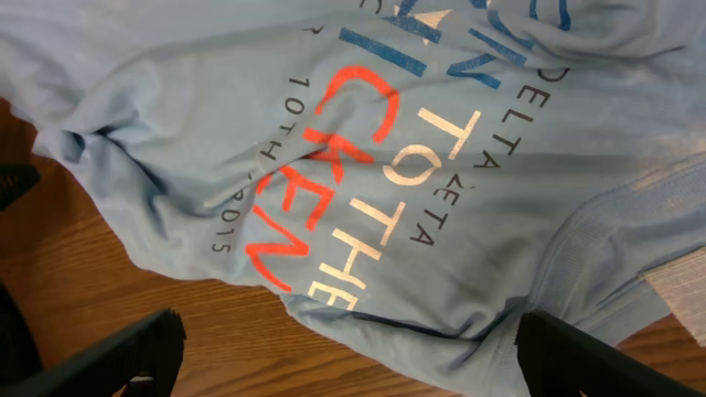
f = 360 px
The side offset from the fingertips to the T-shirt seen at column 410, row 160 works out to 4 cm right.
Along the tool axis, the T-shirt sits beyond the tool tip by 14 cm.
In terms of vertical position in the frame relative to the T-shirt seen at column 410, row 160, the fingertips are further down.
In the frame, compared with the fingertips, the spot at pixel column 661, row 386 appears lower.
